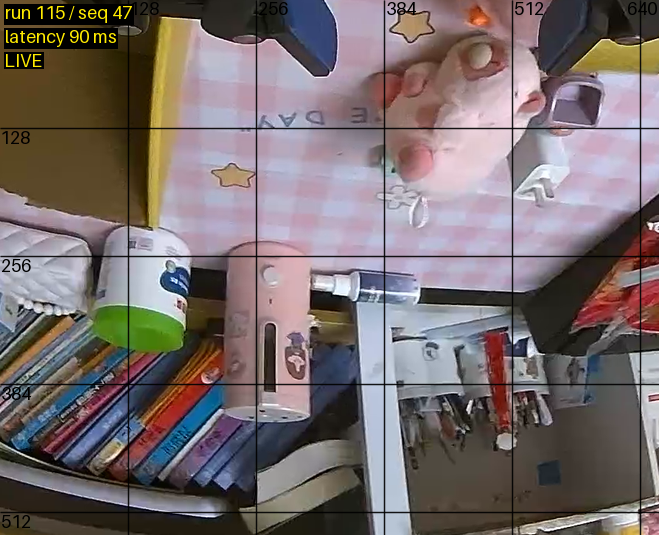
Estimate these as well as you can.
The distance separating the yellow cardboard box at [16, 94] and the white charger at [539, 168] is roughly 34.1 cm.
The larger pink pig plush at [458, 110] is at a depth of 29.6 cm.
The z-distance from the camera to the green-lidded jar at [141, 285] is 49.8 cm.
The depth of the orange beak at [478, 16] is 24.7 cm.
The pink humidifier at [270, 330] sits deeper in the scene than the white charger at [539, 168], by 16.2 cm.
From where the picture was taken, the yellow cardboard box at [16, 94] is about 27.8 cm away.
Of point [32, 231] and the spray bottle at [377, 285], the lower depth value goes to point [32, 231].
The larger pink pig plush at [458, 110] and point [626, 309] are 38.5 cm apart.
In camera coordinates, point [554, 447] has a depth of 92.0 cm.
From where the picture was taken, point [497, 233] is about 54.2 cm away.
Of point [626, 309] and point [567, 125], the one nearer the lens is point [567, 125].
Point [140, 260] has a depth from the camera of 50.6 cm.
